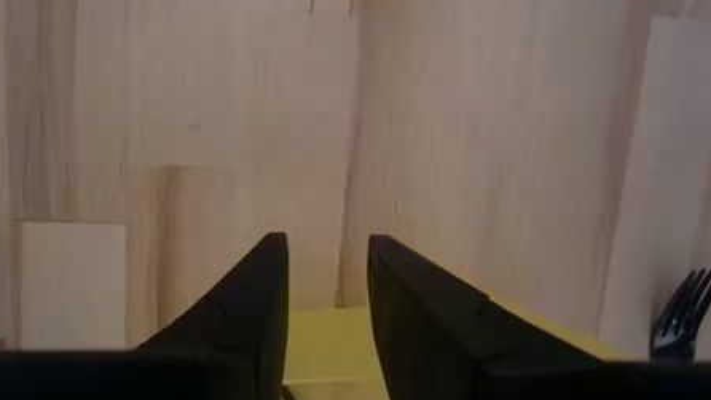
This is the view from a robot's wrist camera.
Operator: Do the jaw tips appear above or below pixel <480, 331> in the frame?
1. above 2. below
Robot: 1.
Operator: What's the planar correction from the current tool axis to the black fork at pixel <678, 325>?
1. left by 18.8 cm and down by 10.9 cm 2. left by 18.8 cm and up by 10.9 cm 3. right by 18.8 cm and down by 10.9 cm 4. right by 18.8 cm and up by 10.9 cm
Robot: 3.
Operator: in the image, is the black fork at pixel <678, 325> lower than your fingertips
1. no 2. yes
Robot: 2.
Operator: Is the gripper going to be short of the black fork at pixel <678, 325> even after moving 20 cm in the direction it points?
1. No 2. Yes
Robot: 1.
